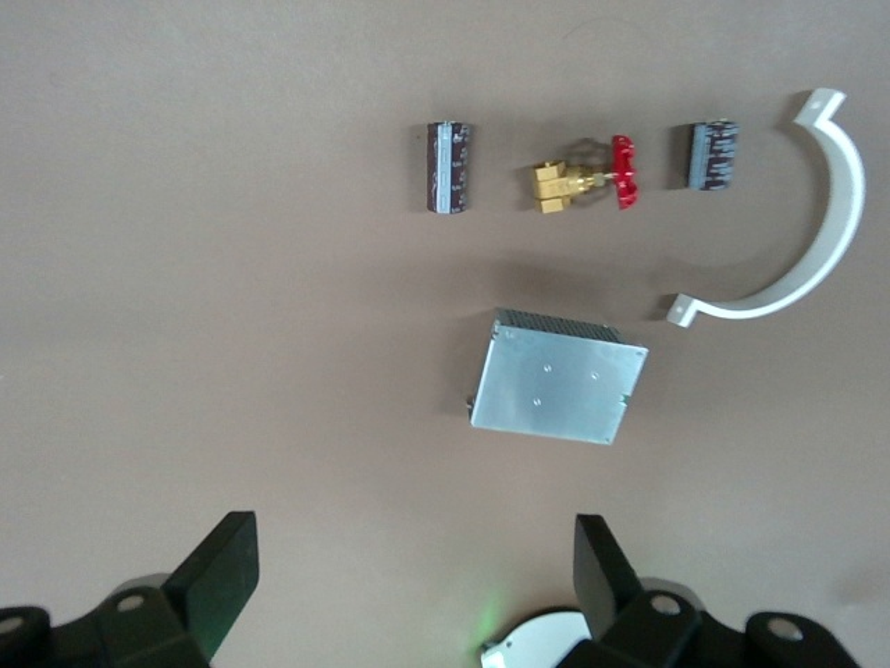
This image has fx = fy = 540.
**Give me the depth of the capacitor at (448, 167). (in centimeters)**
It's roughly 38.1 cm from the lens.

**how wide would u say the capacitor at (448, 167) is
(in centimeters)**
Probably around 2.8 cm.

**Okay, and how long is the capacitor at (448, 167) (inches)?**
Around 2.5 in, longest side.

